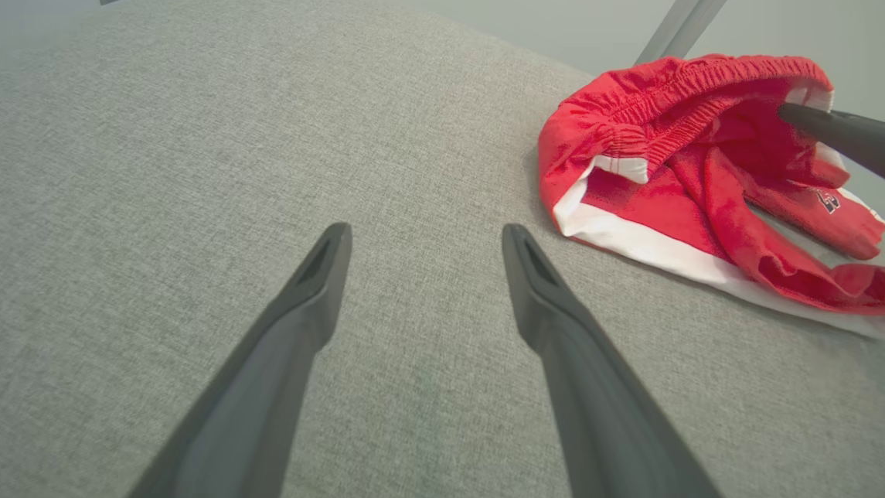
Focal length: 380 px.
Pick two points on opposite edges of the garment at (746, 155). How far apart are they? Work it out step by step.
Physical span ≈ 12.8 cm
Edges: (710, 286), (775, 57)
Span in pixels = √((775 − 710)² + (286 − 57)²) = 238 px
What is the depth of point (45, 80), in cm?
18.6
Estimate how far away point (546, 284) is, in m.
0.086
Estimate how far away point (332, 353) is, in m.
0.138
